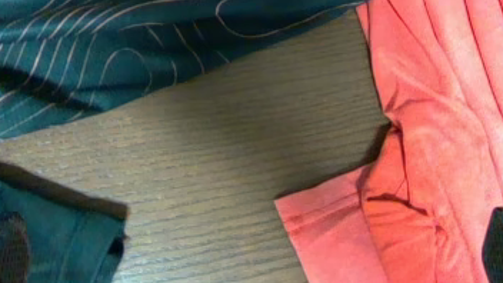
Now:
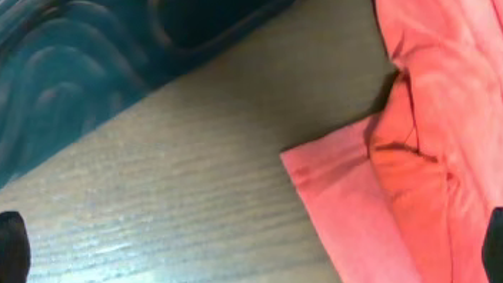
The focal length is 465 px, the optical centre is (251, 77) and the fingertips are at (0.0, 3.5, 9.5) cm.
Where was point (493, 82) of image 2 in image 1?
[481, 137]
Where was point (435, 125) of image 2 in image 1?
[425, 177]
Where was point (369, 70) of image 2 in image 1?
[362, 121]
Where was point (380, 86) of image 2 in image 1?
[373, 138]
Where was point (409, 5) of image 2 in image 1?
[403, 59]
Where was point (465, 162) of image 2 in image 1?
[453, 215]
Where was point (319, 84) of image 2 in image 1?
[313, 132]
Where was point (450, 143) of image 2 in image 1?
[440, 196]
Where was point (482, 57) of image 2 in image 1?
[471, 113]
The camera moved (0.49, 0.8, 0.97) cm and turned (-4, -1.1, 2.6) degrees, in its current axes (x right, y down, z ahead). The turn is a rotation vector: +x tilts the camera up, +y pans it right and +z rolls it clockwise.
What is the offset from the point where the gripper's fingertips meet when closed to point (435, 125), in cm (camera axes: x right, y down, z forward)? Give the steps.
Match in image 1: (425, 177)
Lens distortion: small, but the shift is too small to rely on once the turn is undone
Depth ~ 25.3 cm
Right of the camera = (x - centre x) * depth / focal length = (435 - 251) * 25.3 / 465 = 10.0 cm
Down from the camera = (y - centre y) * depth / focal length = (125 - 77) * 25.3 / 465 = 2.6 cm
Offset = (right, down, depth) - fingertips = (10.0, 2.6, 25.3) - (0.0, 3.5, 9.5) = (10.0, -0.9, 15.8) cm
Is that point where the fingertips would close? no
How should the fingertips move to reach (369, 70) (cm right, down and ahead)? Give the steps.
Match in image 1: (362, 121)
Lens distortion: small
With the camera's turn undone = (362, 121) rotated by (4, 1.1, -2.6) degrees = (372, 83)
Parallax in y = 83 - 70 = 13 px
Pixels from centre = 83 - 77 = 6 px
Depth = (focal length * move down - pixels from centre * move ahead) / parallax = (465 * 0.8 - 6 * 0.97) / 13 = (372 - 5.82) / 13 = 366.18 / 13 = 28.2 cm
Right of the camera = (x - centre x) * depth / focal length = (369 - 251) * 28.2 / 465 = 7.2 cm
Down from the camera = (y - centre y) * depth / focal length = (70 - 77) * 28.2 / 465 = -0.4 cm
Offset = (right, down, depth) - fingertips = (7.2, -0.4, 28.2) - (0.0, 3.5, 9.5) = (7.2, -3.9, 18.7) cm
Is that point where the fingertips would close? no
